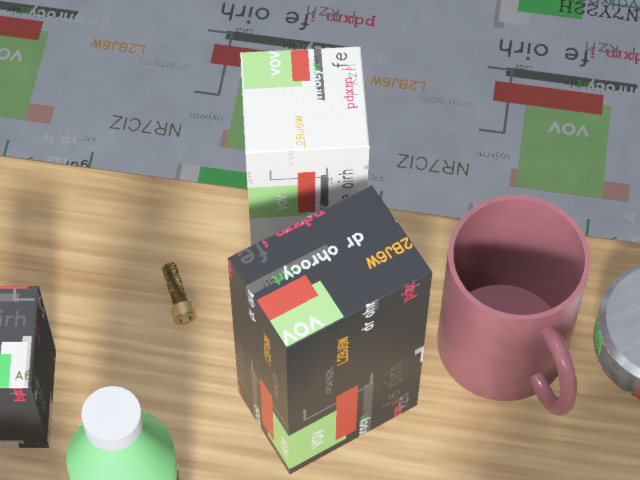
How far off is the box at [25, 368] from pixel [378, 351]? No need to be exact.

They're about 0.2 meters apart.

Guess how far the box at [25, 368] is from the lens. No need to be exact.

The camera is 1.1 meters from the box at [25, 368].

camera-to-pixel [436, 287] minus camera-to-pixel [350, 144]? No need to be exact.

I'd say 0.2 meters.

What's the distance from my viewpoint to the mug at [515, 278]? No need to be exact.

Close to 1.2 meters.

